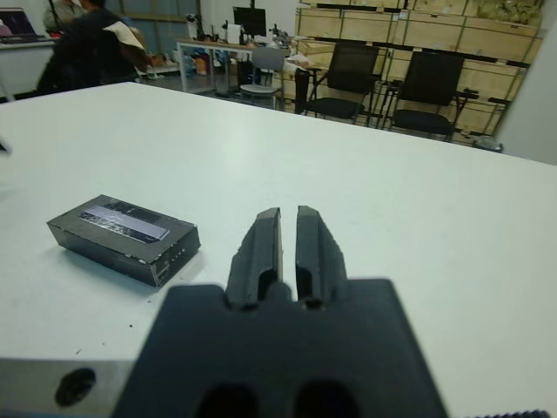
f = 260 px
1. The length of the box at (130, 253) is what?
About 0.124 meters
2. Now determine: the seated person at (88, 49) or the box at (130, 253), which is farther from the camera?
The seated person
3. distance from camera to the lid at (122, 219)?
About 0.230 meters
